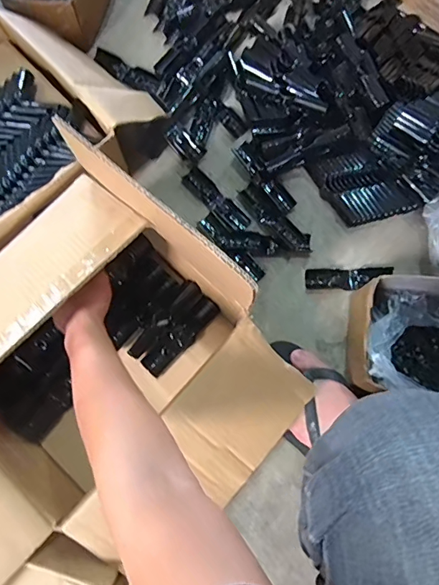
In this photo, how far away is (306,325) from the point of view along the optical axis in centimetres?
65.9

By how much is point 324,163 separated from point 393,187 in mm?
109

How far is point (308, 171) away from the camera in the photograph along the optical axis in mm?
704

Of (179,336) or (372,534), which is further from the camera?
(179,336)

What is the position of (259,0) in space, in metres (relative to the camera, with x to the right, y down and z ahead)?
(0.070, -0.508, 0.756)

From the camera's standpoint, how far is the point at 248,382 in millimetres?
521

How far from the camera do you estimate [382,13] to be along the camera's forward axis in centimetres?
74.0

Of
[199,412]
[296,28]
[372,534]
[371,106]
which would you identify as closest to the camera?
[372,534]

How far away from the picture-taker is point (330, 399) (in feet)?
1.910

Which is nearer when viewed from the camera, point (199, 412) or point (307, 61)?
point (199, 412)

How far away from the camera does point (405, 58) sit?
0.702 metres

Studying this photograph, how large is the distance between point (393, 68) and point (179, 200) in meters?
0.403

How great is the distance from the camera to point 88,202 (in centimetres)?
52.6

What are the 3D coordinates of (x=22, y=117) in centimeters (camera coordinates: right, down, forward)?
(-27.6, -24.5, 59.9)

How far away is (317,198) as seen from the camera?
0.700 metres

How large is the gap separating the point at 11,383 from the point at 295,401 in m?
0.378

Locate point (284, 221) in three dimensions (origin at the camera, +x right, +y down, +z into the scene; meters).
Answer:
(0.099, -0.109, 0.671)

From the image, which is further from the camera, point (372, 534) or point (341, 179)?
point (341, 179)

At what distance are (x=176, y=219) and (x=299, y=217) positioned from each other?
13.16 inches

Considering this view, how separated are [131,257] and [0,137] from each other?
0.800 ft

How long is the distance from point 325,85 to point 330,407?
0.473m

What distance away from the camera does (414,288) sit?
62.3 centimetres

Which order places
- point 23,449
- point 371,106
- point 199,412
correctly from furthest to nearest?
point 371,106 → point 23,449 → point 199,412
